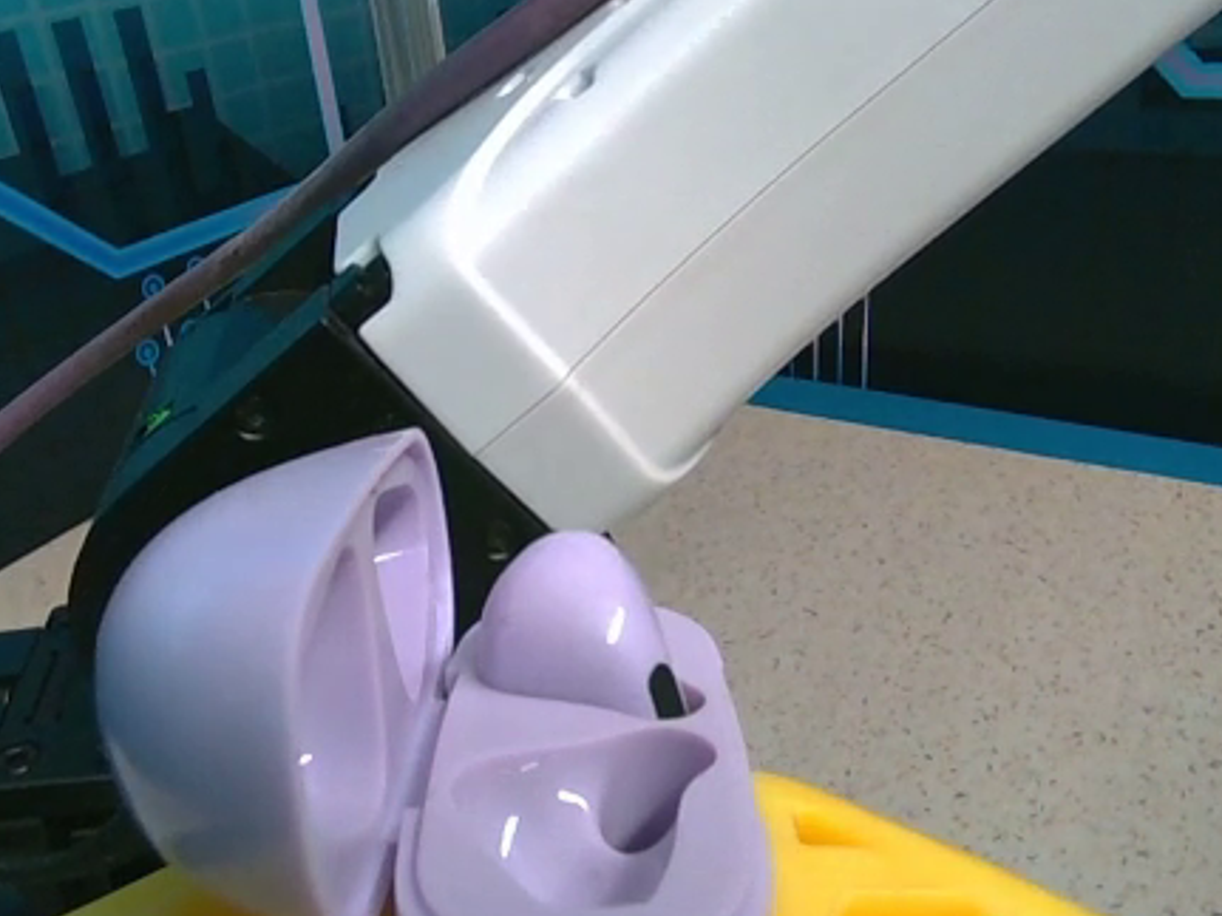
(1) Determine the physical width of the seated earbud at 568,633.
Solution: 1.2 cm.
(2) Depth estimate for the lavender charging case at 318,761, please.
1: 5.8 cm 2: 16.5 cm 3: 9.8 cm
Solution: 1
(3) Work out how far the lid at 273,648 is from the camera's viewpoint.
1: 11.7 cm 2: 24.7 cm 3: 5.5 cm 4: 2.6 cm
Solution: 3
